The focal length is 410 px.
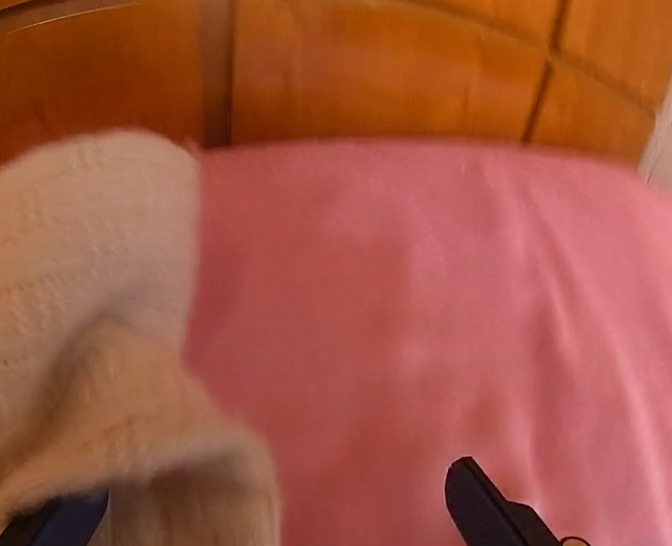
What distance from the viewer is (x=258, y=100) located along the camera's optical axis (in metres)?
0.308

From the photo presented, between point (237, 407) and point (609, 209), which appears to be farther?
point (609, 209)

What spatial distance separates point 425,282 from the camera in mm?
191

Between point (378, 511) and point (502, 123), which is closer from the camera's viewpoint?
point (378, 511)

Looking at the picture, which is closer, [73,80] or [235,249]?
[235,249]

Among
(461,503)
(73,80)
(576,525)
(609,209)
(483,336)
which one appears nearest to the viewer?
(461,503)

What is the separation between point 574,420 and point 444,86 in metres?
0.322

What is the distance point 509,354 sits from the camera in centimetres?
16.7

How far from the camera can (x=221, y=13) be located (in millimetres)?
249

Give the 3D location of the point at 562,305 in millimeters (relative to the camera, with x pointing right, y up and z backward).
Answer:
(123, -12, -199)

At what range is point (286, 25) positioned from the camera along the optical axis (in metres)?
0.275

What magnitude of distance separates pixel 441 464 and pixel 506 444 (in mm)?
30

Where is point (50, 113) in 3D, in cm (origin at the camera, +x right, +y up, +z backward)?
(-20.1, 13.0, -23.5)

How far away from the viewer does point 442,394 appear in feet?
0.478

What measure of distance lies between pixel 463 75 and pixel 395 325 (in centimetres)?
31.0

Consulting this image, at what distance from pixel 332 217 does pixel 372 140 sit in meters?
0.187

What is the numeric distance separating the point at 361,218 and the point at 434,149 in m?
0.147

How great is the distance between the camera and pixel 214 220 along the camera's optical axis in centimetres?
19.7

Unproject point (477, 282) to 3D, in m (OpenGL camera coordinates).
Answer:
(0.071, -0.003, -0.199)

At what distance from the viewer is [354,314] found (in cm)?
16.7

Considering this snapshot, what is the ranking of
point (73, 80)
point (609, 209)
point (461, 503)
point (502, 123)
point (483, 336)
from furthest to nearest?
point (502, 123) > point (609, 209) > point (73, 80) > point (483, 336) > point (461, 503)

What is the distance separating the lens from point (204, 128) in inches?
11.97

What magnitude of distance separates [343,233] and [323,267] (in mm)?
30
